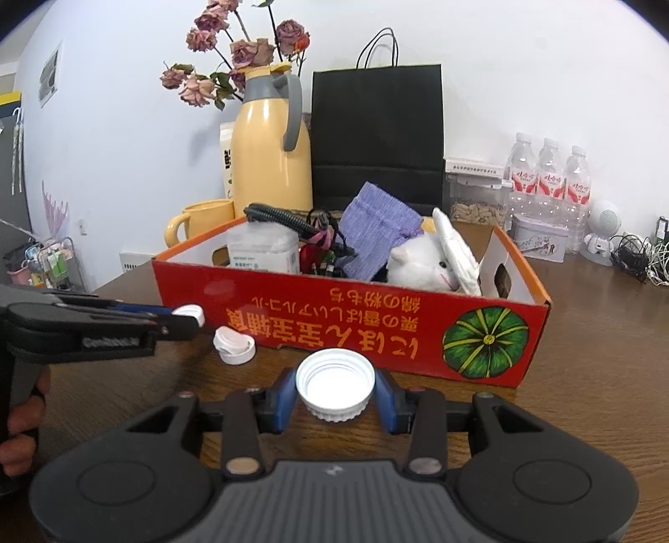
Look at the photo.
**Nearer to camera: the box at (x=356, y=318), or the black paper bag at (x=379, y=134)?**
the box

**Nearer to camera: the point at (x=249, y=442), or the purple pouch at (x=376, y=230)?**
the point at (x=249, y=442)

**Nearer to camera: the white plush toy at (x=427, y=261), or the point at (x=146, y=272)?**
the white plush toy at (x=427, y=261)

**Nearer to camera: the point at (x=249, y=115), or the point at (x=124, y=221)?**
the point at (x=249, y=115)

**Nearer to camera: the point at (x=98, y=121), or the point at (x=255, y=441)?**
the point at (x=255, y=441)

**The box at (x=356, y=318) from the purple pouch at (x=376, y=230), distance in cm?**
about 12.2 centimetres

